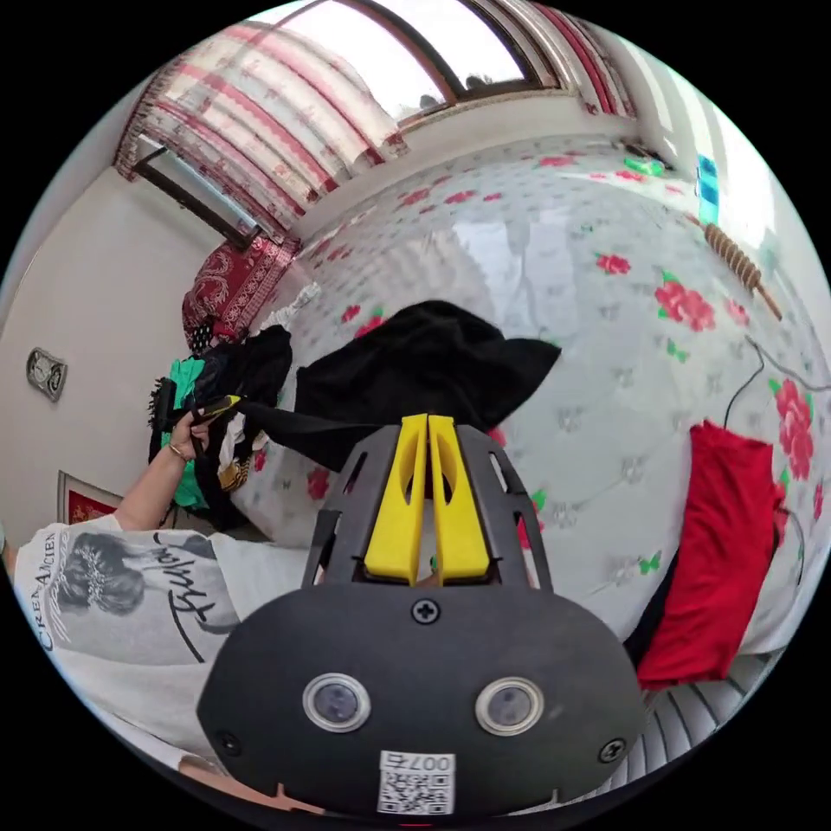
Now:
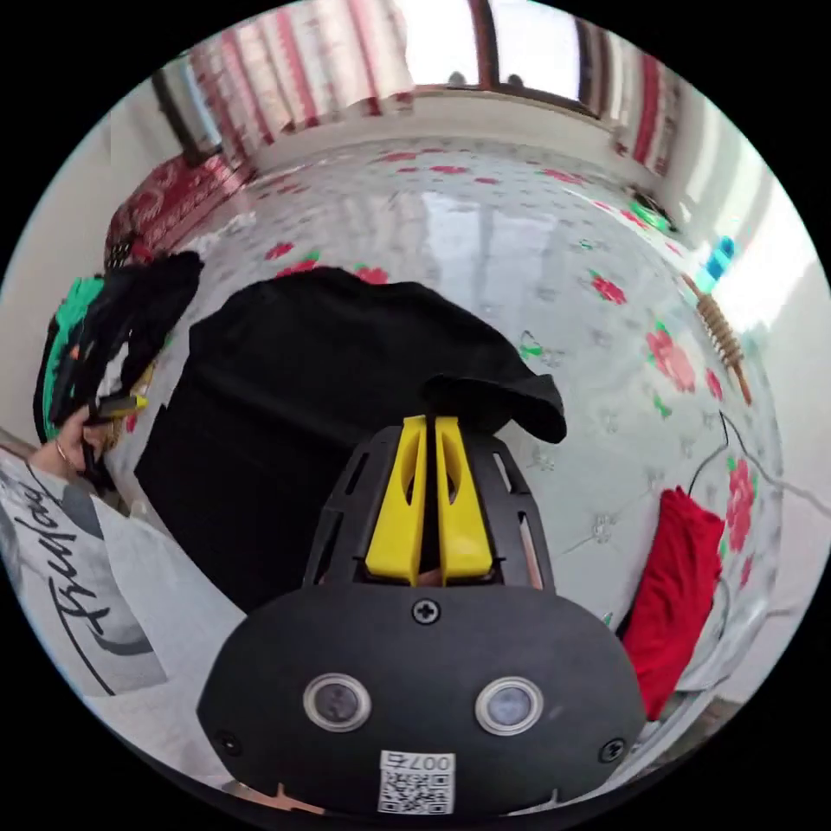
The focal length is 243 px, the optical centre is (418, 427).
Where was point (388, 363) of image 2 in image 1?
[447, 378]
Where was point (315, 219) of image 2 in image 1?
[371, 278]
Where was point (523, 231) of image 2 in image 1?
[530, 239]
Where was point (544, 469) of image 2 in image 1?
[569, 430]
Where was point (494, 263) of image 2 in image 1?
[511, 279]
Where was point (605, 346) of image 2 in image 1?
[612, 317]
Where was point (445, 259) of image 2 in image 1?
[473, 288]
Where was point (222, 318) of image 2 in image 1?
[324, 372]
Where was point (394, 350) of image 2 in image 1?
[449, 368]
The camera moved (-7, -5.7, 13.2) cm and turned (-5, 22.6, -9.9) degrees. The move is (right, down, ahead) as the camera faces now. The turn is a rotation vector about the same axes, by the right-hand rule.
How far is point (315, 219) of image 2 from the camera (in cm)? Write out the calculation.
Same point in image 1: (371, 278)
Lens distortion: too large to triangulate
Depth by eye ≈ 55.8 cm
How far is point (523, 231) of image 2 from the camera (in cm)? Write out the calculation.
Same point in image 1: (530, 239)
Lens distortion: too large to triangulate
Depth by eye ≈ 46.1 cm
